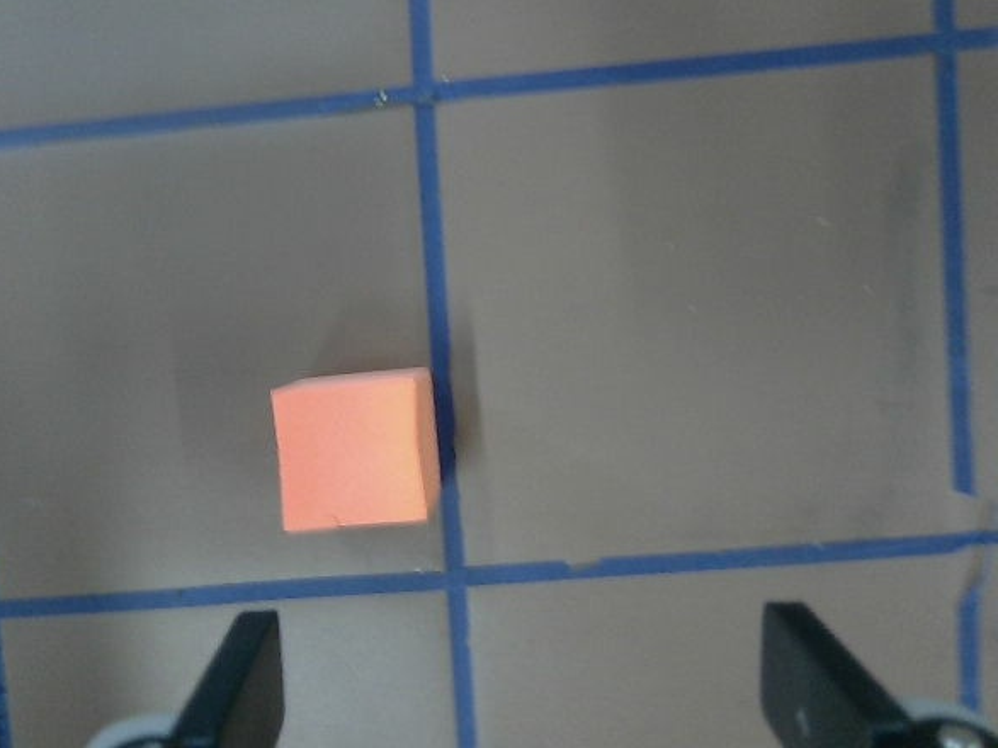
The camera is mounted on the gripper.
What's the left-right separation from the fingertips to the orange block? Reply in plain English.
About 5.4 cm to the left, I think.
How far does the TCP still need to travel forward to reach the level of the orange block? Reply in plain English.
16.4 cm forward.
